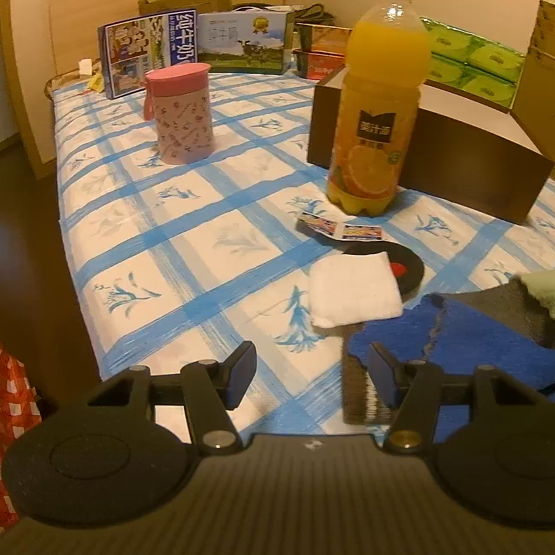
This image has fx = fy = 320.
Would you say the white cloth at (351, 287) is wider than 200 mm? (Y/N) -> N
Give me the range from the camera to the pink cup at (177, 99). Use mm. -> around 348 mm
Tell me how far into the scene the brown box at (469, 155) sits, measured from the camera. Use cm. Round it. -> around 36 cm
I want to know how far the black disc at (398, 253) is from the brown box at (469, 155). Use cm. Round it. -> around 19 cm
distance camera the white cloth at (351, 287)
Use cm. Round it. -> around 26 cm
